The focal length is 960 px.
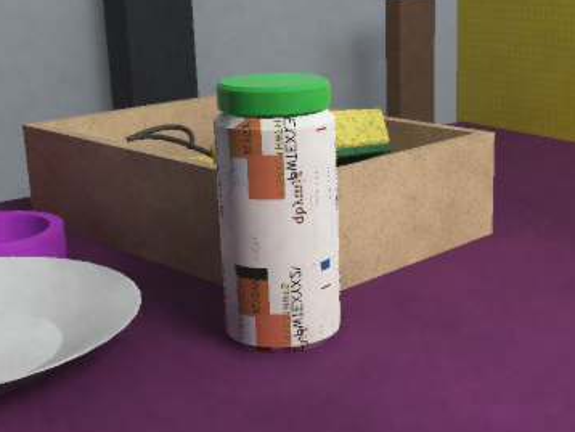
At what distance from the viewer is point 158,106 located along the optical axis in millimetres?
827

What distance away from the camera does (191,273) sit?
24.84 inches

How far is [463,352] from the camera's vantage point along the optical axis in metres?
0.492

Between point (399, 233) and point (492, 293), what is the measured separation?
0.077m

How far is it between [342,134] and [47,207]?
0.249 metres

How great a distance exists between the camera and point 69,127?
775mm

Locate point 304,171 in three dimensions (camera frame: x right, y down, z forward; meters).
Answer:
(0.008, -0.022, 0.474)

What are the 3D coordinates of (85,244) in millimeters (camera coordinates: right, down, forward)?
(-144, 21, 704)

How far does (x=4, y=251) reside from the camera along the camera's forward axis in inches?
24.60

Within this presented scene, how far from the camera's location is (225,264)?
50.3 cm

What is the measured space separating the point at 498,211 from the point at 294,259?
0.310 m

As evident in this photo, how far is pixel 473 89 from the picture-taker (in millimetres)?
1101

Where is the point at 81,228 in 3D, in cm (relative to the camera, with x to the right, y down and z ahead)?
(-15.2, 1.0, 72.6)

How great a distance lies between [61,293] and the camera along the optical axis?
1.877ft

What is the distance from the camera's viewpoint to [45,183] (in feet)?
2.464
